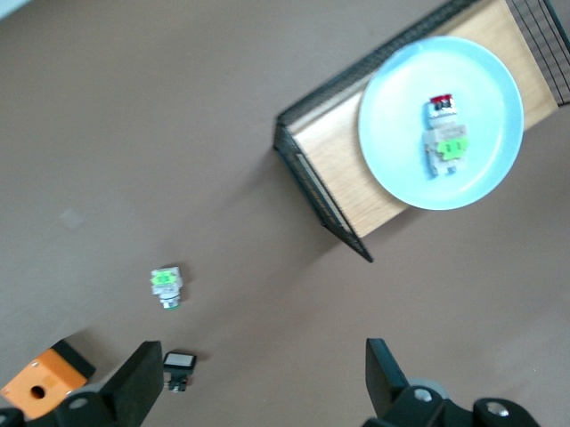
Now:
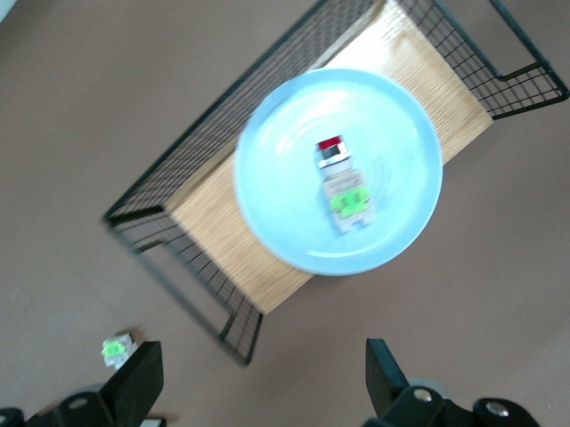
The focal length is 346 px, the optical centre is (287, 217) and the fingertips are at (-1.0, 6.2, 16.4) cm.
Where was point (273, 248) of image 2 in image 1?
[377, 179]
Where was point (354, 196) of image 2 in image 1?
[456, 144]
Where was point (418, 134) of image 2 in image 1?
[504, 106]
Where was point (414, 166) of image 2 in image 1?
[497, 131]
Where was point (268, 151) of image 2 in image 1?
[387, 97]
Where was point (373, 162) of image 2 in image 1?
[469, 121]
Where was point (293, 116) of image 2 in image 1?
[412, 72]
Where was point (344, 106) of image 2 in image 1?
[453, 72]
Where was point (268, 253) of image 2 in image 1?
[368, 186]
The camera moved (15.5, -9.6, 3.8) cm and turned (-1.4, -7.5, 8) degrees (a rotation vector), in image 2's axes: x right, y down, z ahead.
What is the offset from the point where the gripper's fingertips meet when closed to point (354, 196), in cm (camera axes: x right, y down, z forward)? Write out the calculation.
Match in image 1: (456, 144)
Lens distortion: small
Corrected for the turn = (456, 144) rotated by (1.4, 7.5, -8) degrees = (504, 101)
Disparity in x = 504 − 354 = 150 px
Pixels from centre = 504 − 287 = 217 px
Depth = (focal length × move right − pixels from centre × move ahead) ÷ disparity = (346 × 15.5 − 217 × 3.8) ÷ 150 = (5363 − 824.6) ÷ 150 = 4538.4 ÷ 150 = 30.3 cm
Right of the camera = (x − centre x) × depth ÷ focal length = (354 − 287) × 30.3 ÷ 346 = 5.9 cm
Down from the camera = (y − centre y) × depth ÷ focal length = (196 − 217) × 30.3 ÷ 346 = -1.8 cm
Offset = (right, down, depth) − fingertips = (5.9, -1.8, 30.3) − (-1.0, 6.2, 16.4) = (6.9, -8.0, 13.9) cm
Between the fingers? no
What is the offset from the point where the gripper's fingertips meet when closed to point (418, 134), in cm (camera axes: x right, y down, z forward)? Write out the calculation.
Match in image 1: (504, 106)
Lens distortion: small
Corrected for the turn = (504, 106) rotated by (1.4, 7.5, -8) degrees = (555, 50)
Disparity in x = 555 − 418 = 137 px
Pixels from centre = 555 − 287 = 268 px
Depth = (focal length × move right − pixels from centre × move ahead) ÷ disparity = (346 × 15.5 − 268 × 3.8) ÷ 137 = (5363 − 1018.4) ÷ 137 = 4344.6 ÷ 137 = 31.7 cm
Right of the camera = (x − centre x) × depth ÷ focal length = (418 − 287) × 31.7 ÷ 346 = 12.0 cm
Down from the camera = (y − centre y) × depth ÷ focal length = (134 − 217) × 31.7 ÷ 346 = -7.6 cm
Offset = (right, down, depth) − fingertips = (12.0, -7.6, 31.7) − (-1.0, 6.2, 16.4) = (13.0, -13.8, 15.3) cm
Between the fingers? no
